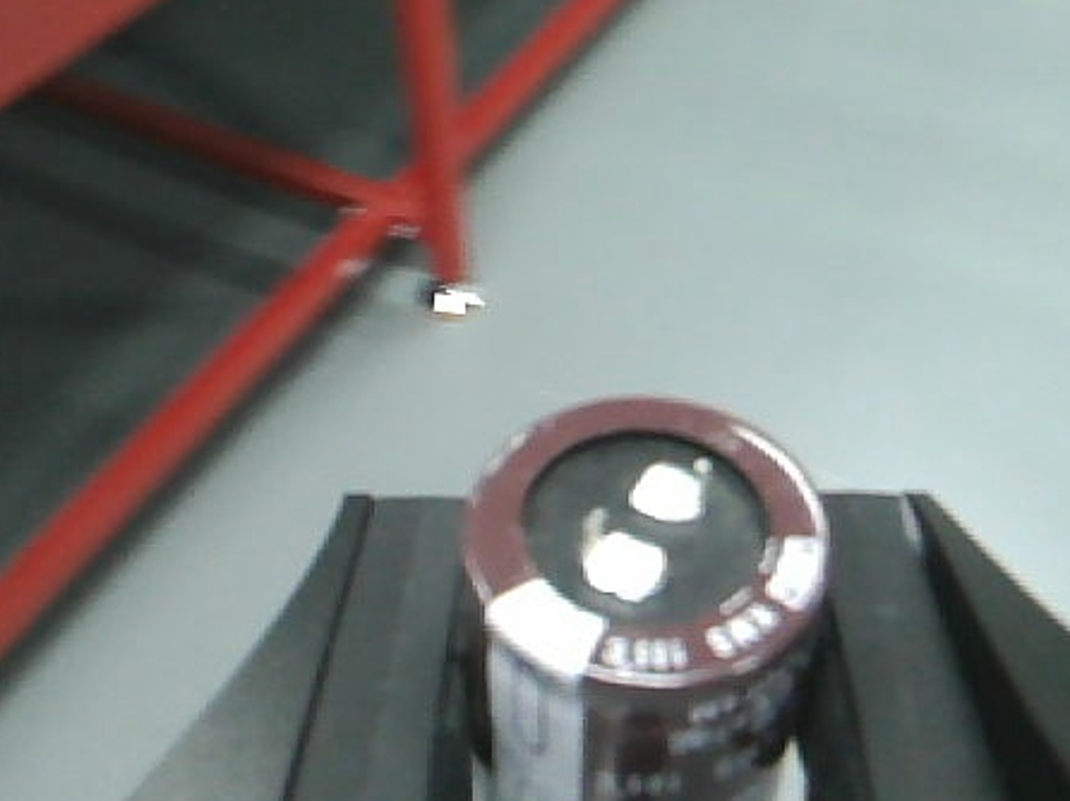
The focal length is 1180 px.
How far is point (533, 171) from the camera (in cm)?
178.3
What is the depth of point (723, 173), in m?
1.80
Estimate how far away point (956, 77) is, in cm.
200.8
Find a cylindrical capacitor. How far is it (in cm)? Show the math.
Pixel: (644, 535)
Opposite edges: (485, 635), (809, 635)
Apparent span = 809 - 485 = 324 px
Physical span ≈ 2.7 cm
Depth = focal length * physical span / apparent span = 1180 * 2.7 / 324 = 9.8 cm
